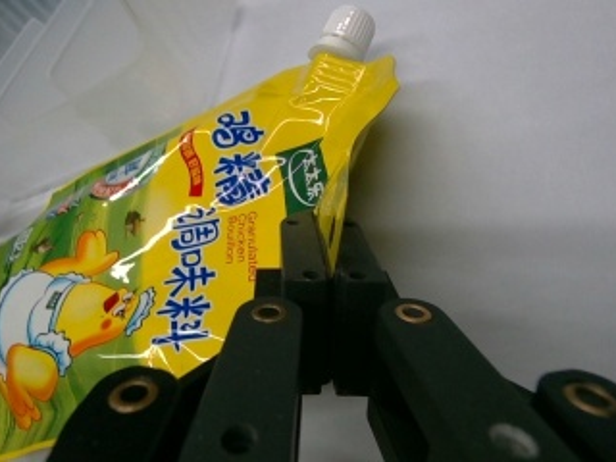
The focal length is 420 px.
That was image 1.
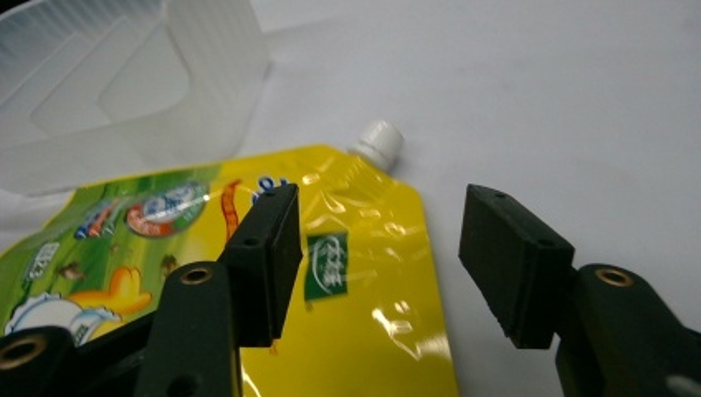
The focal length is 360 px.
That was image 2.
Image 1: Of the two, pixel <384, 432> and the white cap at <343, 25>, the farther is the white cap at <343, 25>.
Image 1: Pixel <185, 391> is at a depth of 61 millimetres.
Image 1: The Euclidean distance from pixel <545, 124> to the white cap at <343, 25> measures 85 millimetres.
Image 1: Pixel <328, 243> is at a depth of 99 millimetres.
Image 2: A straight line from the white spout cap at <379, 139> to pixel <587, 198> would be 94 millimetres long.
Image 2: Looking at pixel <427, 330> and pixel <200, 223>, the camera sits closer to pixel <427, 330>.
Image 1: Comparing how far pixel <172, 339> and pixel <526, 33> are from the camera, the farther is pixel <526, 33>.
